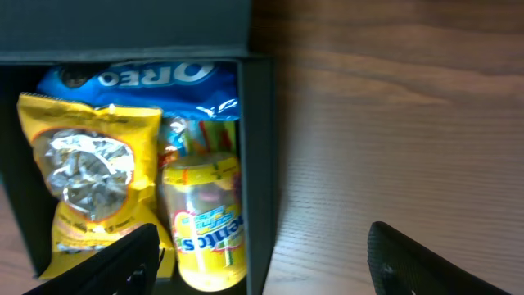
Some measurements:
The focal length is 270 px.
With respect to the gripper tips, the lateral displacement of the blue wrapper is 5 cm left.
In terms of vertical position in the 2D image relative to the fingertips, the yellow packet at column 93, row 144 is further up.
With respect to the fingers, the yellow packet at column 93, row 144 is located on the left.
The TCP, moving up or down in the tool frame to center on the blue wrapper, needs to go 3 cm up.
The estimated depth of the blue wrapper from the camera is 18 cm.
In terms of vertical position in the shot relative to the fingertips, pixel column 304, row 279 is further down.
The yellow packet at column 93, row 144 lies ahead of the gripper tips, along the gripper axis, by 11 cm.
